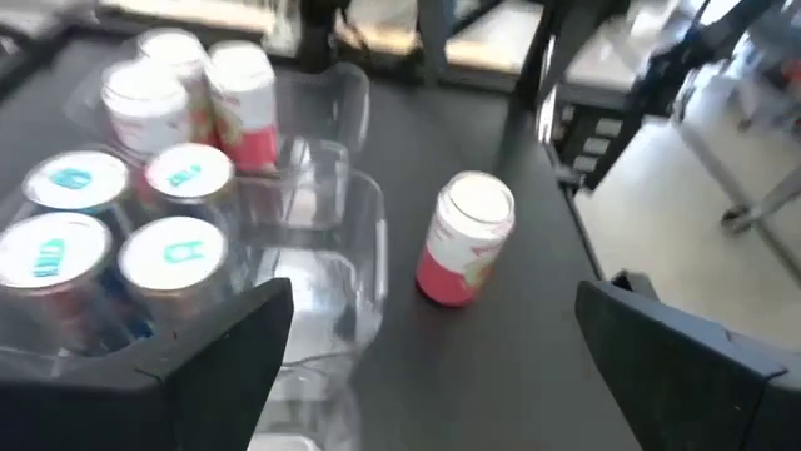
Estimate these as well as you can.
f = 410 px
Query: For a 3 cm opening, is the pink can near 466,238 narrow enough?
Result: no
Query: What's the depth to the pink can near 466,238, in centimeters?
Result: 32.1
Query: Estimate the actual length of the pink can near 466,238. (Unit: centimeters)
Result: 13.1
